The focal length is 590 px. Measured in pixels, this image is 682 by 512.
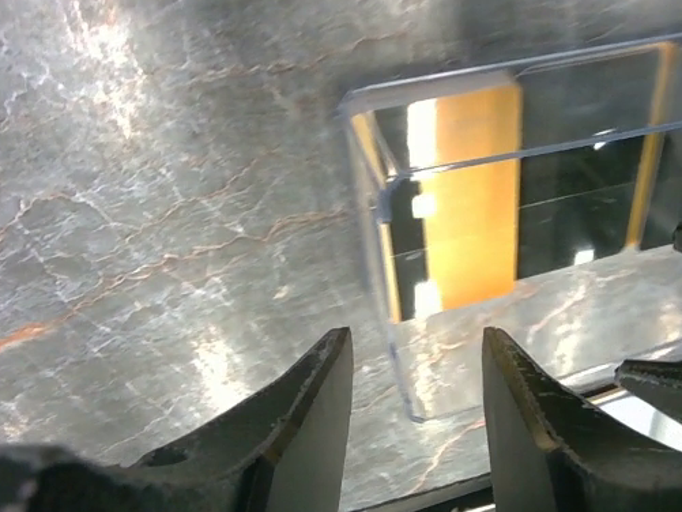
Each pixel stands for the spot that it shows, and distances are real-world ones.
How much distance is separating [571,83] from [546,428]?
0.16 m

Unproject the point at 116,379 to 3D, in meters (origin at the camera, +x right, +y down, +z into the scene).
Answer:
(-0.085, 0.048, 0.239)

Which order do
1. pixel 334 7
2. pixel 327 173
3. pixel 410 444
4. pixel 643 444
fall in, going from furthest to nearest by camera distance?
pixel 410 444 → pixel 327 173 → pixel 334 7 → pixel 643 444

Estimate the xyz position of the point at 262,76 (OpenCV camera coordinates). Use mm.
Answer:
(-23, -54, 184)

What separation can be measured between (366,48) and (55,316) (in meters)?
0.14

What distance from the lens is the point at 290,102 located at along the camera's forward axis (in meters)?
0.19

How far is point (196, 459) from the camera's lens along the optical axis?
74mm

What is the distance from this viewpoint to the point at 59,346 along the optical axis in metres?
0.23

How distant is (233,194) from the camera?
0.20 m

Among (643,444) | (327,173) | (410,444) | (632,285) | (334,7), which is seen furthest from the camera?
(410,444)

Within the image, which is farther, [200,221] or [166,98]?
[200,221]

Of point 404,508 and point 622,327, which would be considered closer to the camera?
point 622,327

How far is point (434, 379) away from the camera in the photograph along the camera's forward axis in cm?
27.7

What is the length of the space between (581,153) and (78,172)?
0.17 m

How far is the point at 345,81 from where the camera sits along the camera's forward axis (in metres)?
0.19

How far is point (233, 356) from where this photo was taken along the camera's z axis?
24.5 cm

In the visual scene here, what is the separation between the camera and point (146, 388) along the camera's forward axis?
0.25 metres

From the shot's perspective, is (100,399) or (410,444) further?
(410,444)

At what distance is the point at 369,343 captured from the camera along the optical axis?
25.6cm

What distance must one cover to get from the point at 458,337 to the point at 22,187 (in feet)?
0.57

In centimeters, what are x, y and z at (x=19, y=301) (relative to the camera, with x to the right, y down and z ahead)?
(-10.6, 1.5, 21.2)

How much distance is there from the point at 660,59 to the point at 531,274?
0.10 m

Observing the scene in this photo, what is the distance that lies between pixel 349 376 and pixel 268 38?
102 millimetres
